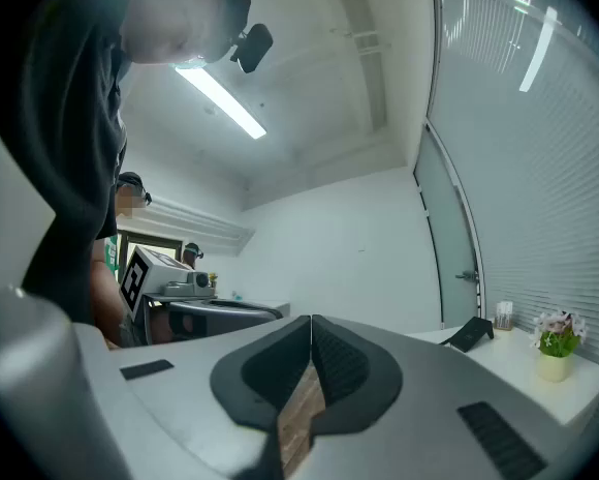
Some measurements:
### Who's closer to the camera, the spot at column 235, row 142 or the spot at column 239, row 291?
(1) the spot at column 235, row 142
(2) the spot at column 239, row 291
(1)

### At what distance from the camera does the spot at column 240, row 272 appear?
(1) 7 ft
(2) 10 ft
(2)

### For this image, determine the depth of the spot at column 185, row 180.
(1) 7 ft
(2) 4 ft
(1)

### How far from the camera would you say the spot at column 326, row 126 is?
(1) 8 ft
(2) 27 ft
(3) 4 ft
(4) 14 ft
(1)

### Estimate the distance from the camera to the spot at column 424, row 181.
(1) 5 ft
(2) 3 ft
(1)

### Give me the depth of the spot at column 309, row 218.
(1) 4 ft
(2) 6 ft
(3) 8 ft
(3)

